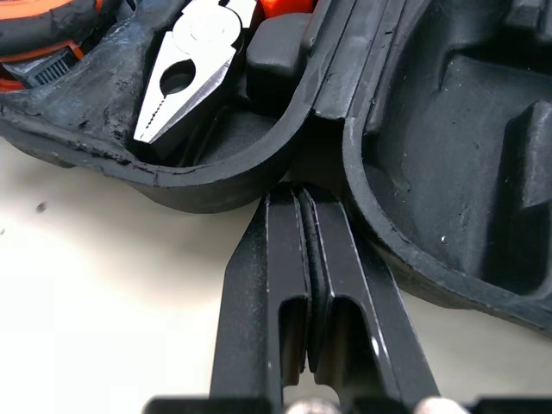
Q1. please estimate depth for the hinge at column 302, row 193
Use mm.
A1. Somewhere near 79 mm.

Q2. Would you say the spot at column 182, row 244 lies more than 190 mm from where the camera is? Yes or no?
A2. no

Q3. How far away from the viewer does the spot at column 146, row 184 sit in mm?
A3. Its depth is about 73 mm.

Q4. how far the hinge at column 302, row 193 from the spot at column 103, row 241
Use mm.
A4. About 62 mm, straight-line.

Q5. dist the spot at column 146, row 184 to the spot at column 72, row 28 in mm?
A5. I get 54 mm.

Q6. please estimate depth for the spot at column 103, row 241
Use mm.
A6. Roughly 99 mm from the viewpoint.

